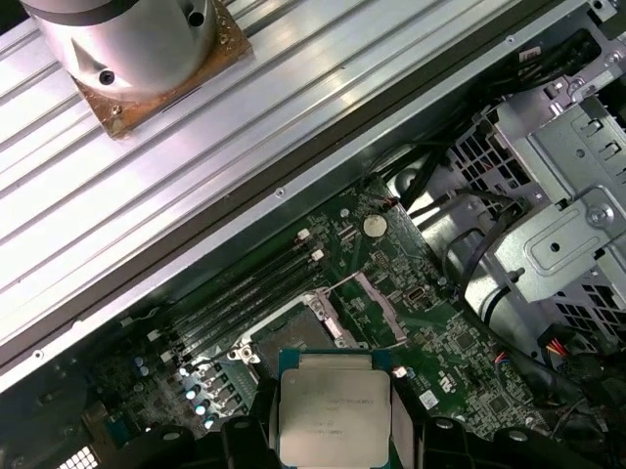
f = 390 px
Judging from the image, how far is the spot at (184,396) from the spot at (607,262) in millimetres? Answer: That's roughly 330 millimetres.
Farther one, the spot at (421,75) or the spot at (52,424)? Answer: Probably the spot at (52,424).
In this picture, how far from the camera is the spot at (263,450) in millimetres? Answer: Estimated at 92 millimetres.
